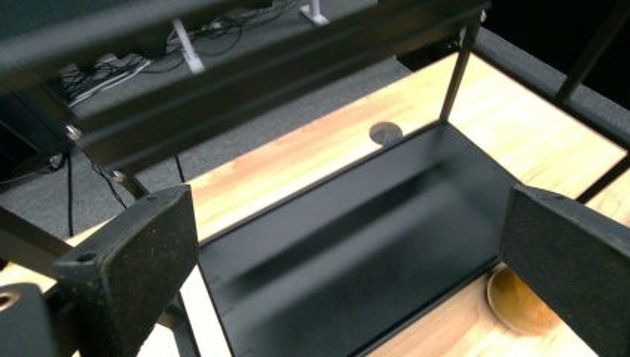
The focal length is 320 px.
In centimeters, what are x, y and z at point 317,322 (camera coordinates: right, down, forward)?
(0.4, 14.4, 32.0)

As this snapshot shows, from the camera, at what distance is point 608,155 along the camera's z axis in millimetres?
427

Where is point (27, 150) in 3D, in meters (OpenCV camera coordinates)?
(-1.106, -0.104, 1.234)

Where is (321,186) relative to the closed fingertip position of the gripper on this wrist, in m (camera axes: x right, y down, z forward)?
(0.000, 0.005, 0.305)

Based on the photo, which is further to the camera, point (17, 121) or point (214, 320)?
point (17, 121)

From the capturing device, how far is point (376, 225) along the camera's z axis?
1.245ft

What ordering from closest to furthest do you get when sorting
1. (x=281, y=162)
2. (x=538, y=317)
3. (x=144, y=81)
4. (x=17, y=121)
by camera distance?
(x=538, y=317) < (x=281, y=162) < (x=17, y=121) < (x=144, y=81)

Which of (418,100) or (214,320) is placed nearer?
(214,320)

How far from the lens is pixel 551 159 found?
42.7cm

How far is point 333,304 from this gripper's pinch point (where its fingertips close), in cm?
24.9

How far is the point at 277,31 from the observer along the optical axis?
72.07 inches

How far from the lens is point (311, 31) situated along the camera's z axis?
0.749 feet

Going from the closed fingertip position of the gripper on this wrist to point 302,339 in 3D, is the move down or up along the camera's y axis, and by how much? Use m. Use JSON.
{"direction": "down", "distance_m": 0.150}

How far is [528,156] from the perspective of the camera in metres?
0.431

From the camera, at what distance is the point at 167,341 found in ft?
1.068

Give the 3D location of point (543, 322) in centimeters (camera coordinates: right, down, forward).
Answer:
(21.7, 13.6, 30.2)

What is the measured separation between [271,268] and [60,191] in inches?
52.38

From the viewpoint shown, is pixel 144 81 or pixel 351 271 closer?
pixel 351 271

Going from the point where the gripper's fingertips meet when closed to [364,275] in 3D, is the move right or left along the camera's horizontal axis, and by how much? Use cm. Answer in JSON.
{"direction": "right", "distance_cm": 4.4}

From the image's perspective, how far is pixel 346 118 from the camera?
1.652ft

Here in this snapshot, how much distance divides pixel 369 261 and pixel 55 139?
145.8cm

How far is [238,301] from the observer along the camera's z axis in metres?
0.338

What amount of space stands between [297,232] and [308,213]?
0.028 m

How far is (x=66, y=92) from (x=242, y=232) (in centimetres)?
179.6

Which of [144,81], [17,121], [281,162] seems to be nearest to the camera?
[281,162]

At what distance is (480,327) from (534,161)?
0.242 m

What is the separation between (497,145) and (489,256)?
0.583ft
